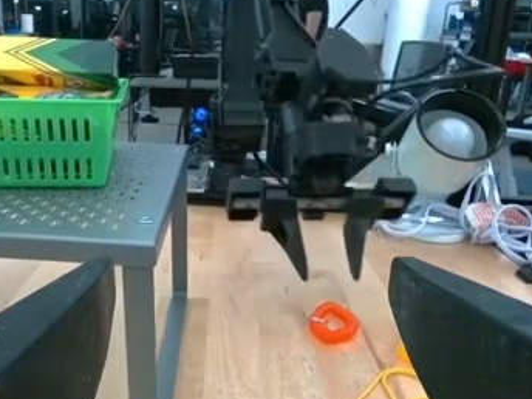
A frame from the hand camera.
Robot self-check: advance 13 cm in gripper direction; still short of the yellow-green crayon box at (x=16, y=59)? Answer: yes
Please say if the yellow-green crayon box is on the left or right of the tool. Answer: left
Relative to the gripper, is the green bin at (x=20, y=143) on the left? Answer: yes
What distance along the pointing axis separates the jaws from the green bin at (x=20, y=143)? A rough figure will do. Answer: 19 cm
